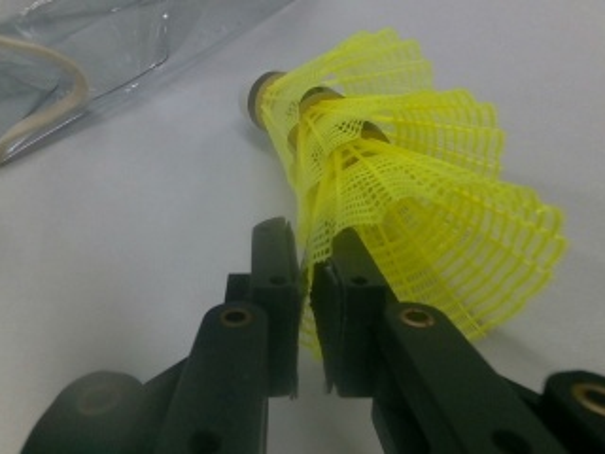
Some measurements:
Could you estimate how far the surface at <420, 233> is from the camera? 13.1 cm from the camera.
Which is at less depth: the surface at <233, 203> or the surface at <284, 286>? Looks like the surface at <284, 286>.
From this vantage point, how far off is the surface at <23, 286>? Close to 15.7 cm.
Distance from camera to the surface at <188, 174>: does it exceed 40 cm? No.
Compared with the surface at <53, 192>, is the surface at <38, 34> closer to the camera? No.
